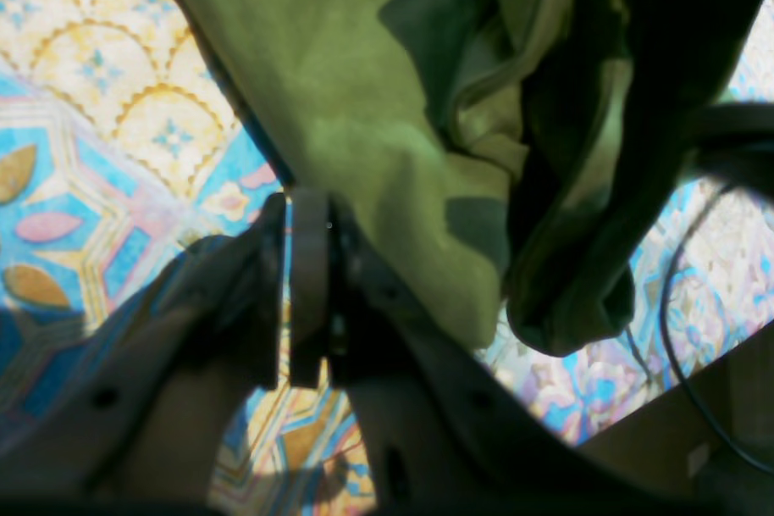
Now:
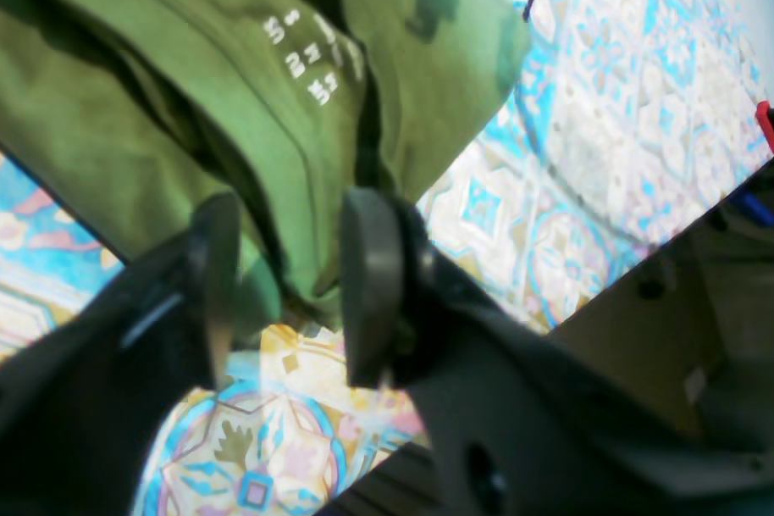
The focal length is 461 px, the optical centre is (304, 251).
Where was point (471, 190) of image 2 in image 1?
hidden
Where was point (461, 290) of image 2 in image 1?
on the gripper
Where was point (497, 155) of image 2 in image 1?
hidden
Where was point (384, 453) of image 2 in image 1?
hidden
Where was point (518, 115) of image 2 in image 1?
hidden
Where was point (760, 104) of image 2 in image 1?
out of view
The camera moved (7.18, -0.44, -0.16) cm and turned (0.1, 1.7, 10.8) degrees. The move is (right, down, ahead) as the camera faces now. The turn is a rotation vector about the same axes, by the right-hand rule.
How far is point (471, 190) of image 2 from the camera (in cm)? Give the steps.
In image 1: hidden, so can't triangulate
Depth ~ 27.2 cm
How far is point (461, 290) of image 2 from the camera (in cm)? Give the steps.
In image 1: it moves with the camera, so can't triangulate
Depth ~ 8.3 cm
